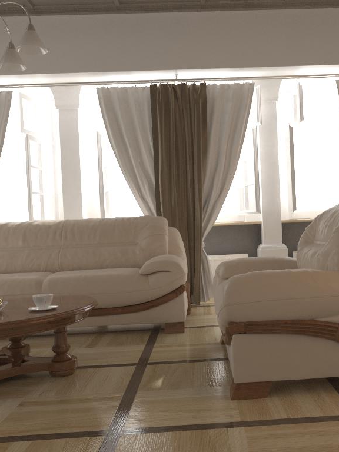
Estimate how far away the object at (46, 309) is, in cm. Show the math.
Endpoints: (28, 309), (57, 306)
Actual size ≈ 15.5 cm
Size in the image = √((57 - 28)² + (309 - 306)²) = 29 px
Focal length ≈ 520 px
Distance = focal length × actual size / size in the image = 520 × 15.5 / 29 = 277.9 cm
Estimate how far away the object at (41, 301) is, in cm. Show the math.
Endpoints: (32, 297), (53, 297)
Actual size ≈ 10.9 cm
Size in the image = 53 - 32 = 21 px
Distance = focal length × actual size / size in the image = 520 × 10.9 / 21 = 269.9 cm
